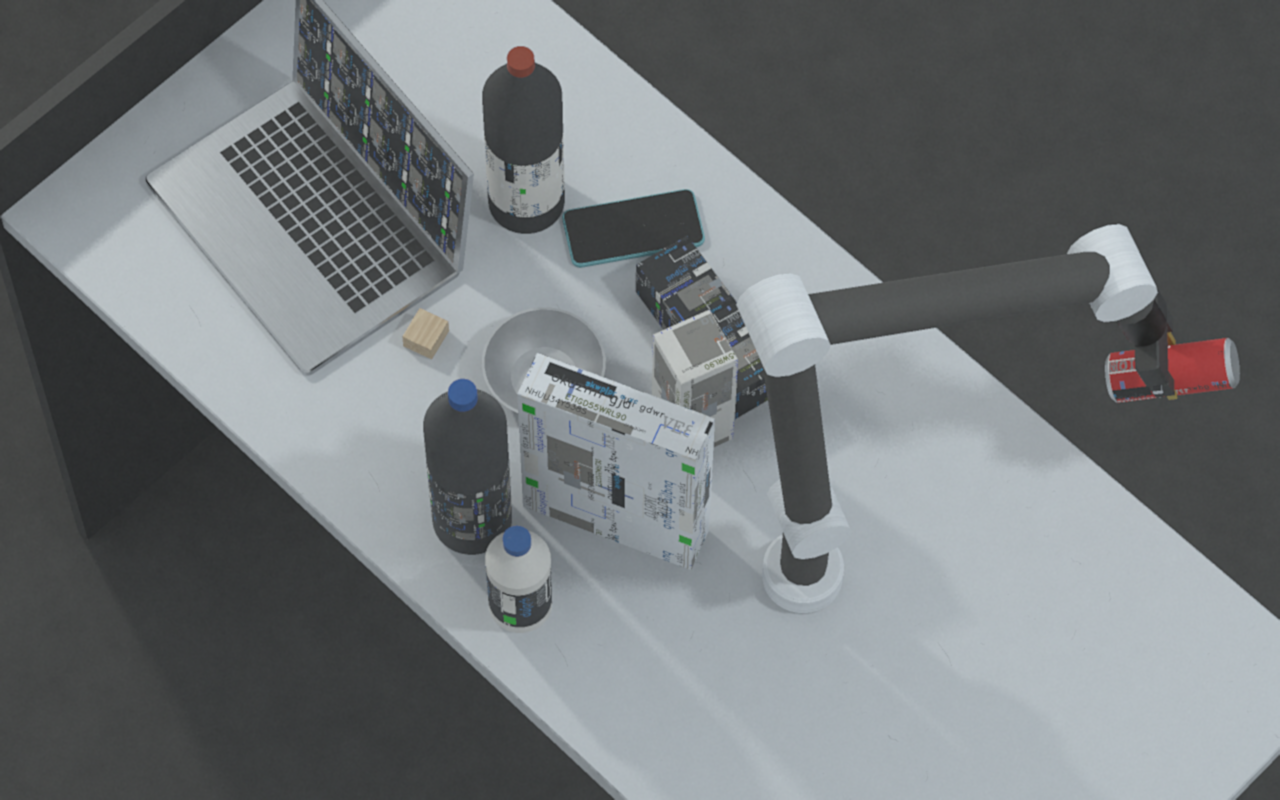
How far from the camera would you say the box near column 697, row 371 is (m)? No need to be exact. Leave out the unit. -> 4.1
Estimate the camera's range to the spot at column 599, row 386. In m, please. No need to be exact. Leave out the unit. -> 4.0
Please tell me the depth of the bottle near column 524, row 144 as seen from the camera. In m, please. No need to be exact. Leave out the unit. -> 4.2
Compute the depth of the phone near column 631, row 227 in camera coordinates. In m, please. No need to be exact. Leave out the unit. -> 4.4
